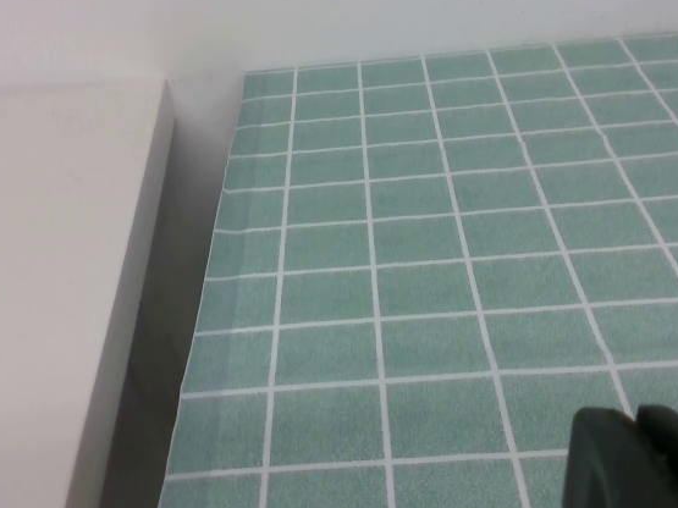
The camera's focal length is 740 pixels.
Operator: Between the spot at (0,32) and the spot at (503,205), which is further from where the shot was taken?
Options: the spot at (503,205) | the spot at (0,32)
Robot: the spot at (0,32)
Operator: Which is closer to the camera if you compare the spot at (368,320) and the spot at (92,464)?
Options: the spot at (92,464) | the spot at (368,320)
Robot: the spot at (92,464)
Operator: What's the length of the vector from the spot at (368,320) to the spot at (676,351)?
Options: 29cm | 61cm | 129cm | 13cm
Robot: 13cm
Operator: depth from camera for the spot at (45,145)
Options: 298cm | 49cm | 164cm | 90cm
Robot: 49cm
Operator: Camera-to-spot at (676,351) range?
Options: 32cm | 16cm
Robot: 32cm
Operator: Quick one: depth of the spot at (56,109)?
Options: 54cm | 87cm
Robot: 54cm
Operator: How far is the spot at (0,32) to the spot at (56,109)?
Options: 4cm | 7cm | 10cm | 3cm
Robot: 7cm
